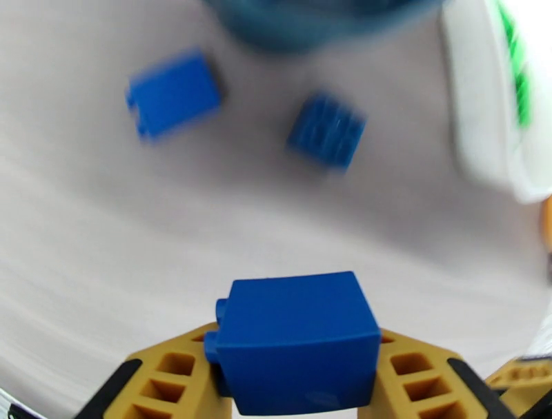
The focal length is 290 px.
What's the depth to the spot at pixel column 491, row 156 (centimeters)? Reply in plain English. The depth of the spot at pixel column 491, row 156 is 16.1 cm.
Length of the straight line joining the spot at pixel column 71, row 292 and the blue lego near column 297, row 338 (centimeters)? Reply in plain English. Going straight from the spot at pixel column 71, row 292 to the blue lego near column 297, row 338 covers 14.4 cm.
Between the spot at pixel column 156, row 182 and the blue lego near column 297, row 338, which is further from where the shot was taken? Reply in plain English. For the blue lego near column 297, row 338 versus the spot at pixel column 156, row 182, the deeper object is the spot at pixel column 156, row 182.
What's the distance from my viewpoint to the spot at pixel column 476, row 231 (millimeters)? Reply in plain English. In camera coordinates, the spot at pixel column 476, row 231 has a depth of 236 mm.
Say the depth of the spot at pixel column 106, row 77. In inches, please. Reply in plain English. Relative to the camera, the spot at pixel column 106, row 77 sits at a depth of 4.7 in.
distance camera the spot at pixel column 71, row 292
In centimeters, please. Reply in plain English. The estimated depth of the spot at pixel column 71, row 292 from the camera is 12.6 cm.
